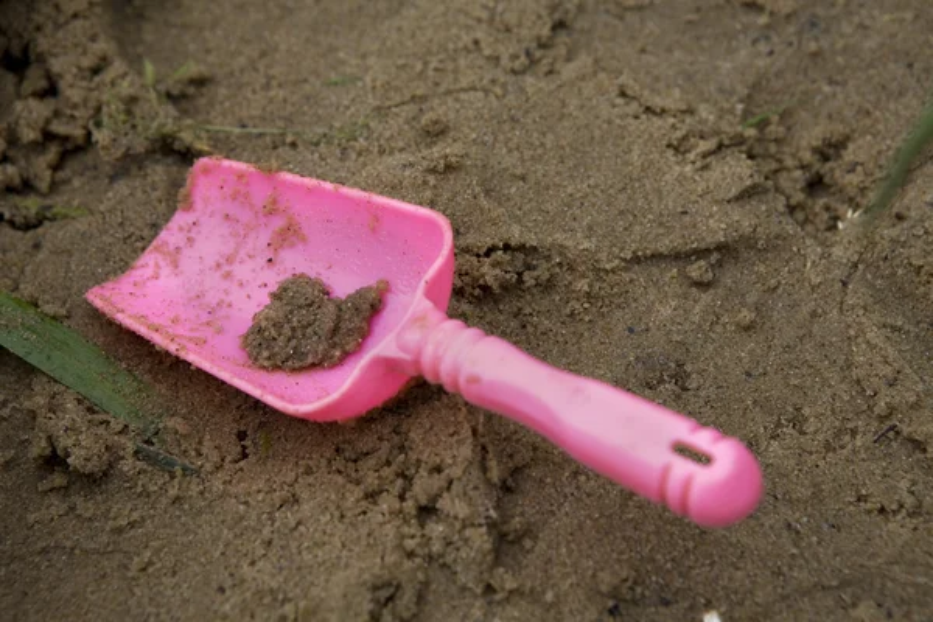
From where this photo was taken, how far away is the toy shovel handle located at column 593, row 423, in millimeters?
Looks like 351 millimeters.
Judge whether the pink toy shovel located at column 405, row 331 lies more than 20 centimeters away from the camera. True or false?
True
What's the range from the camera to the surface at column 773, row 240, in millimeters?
441 millimeters from the camera.
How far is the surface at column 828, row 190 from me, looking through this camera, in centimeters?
Approximately 46.8 centimeters.
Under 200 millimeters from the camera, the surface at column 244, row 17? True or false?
False
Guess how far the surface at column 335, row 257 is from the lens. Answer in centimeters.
It's 43.6 centimeters away.
